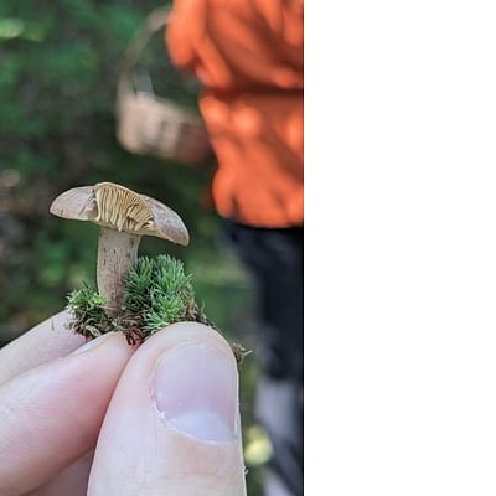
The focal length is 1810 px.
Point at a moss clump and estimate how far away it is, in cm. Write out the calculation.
Pixel: (141, 303)
Edges: (73, 313), (194, 295)
Size in pixels = sqrt((194 - 73)^2 + (313 - 295)^2) = 122 px
Actual size ≈ 2.0 cm
Distance = focal length * actual size / size in pixels = 1810 * 2.0 / 122 = 29.7 cm
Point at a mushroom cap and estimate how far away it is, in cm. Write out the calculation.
Pixel: (120, 211)
Edges: (56, 197), (186, 227)
Size in pixels = sqrt((186 - 56)^2 + (227 - 197)^2) = 133 px
Actual size ≈ 2.2 cm
Distance = focal length * actual size / size in pixels = 1810 * 2.2 / 133 = 29.9 cm
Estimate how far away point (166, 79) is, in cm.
32.3
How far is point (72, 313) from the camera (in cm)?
30.6
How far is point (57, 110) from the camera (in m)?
0.317
